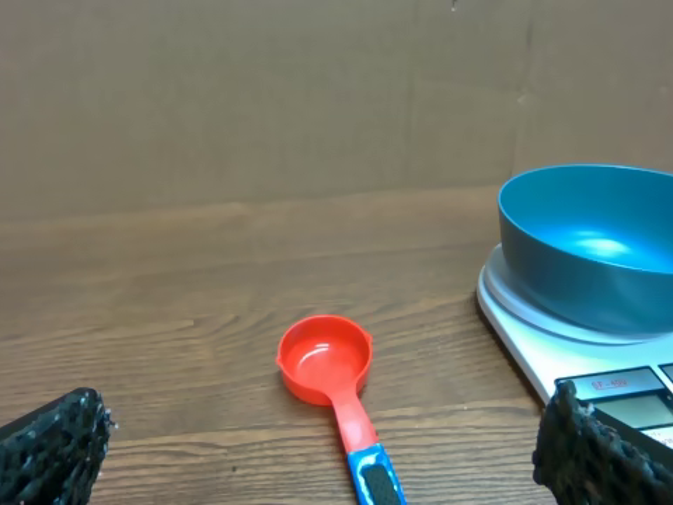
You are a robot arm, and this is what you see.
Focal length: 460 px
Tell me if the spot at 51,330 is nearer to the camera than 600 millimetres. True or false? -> True.
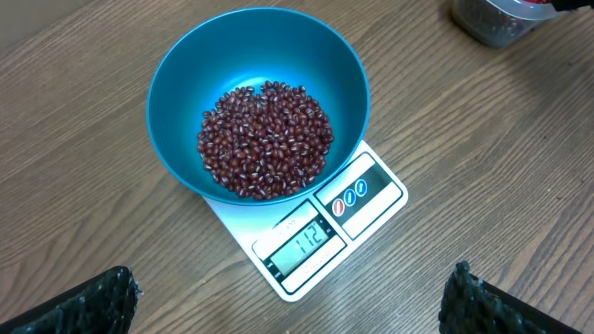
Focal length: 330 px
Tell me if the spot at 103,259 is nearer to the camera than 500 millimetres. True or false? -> True.
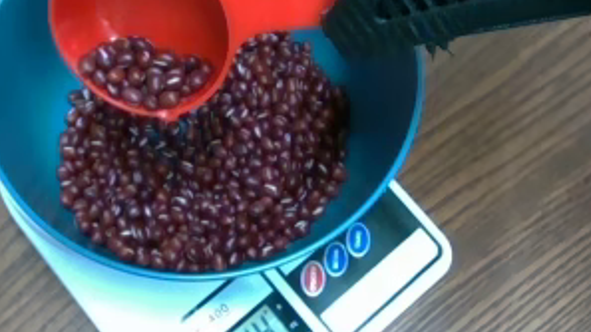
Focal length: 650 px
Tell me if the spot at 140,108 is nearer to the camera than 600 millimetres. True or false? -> True.
